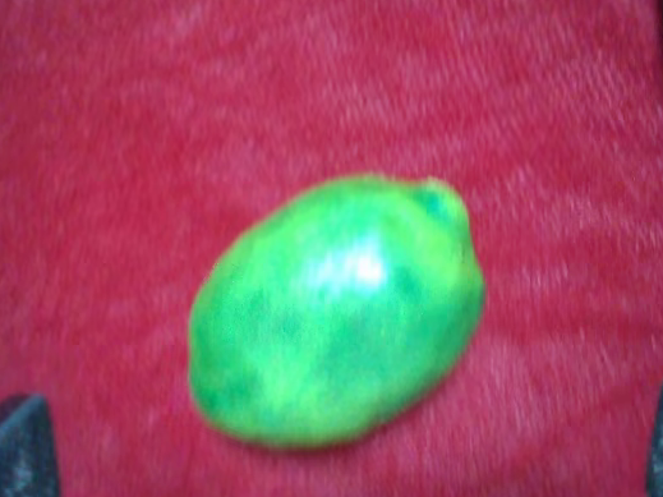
distance from pixel 557,354 to pixel 87,383 (centimeters)? -> 14.7
In three-dimensional space, how far apart are pixel 224,470 and pixel 45,436 (centimeters)? -> 14.9
Do you think pixel 210,441 or pixel 45,436 is closer to the camera? -> pixel 45,436
Distance of pixel 268,26 relative to pixel 210,441 (centimeters)? -> 13.0
What distance is pixel 566,145 from the camera at (centimeters)? -> 23.3
So how far away from us is pixel 268,26 in this picture (centimeters)? -> 23.1
Is pixel 557,354 less than 10 centimeters from the camera? -> Nope
Say the depth of pixel 224,470. Use centimeters. -> 25.0
